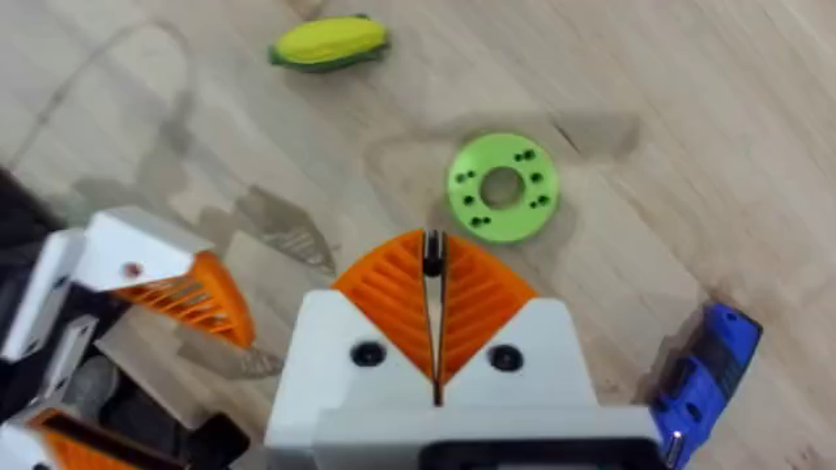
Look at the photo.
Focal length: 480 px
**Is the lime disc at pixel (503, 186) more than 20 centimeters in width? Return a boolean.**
false

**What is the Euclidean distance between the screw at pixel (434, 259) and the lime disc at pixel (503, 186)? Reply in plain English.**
A straight line from the screw at pixel (434, 259) to the lime disc at pixel (503, 186) would be 9.3 inches long.

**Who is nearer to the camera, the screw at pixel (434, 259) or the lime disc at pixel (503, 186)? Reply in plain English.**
Between the screw at pixel (434, 259) and the lime disc at pixel (503, 186), the one that comes first in depth is the screw.

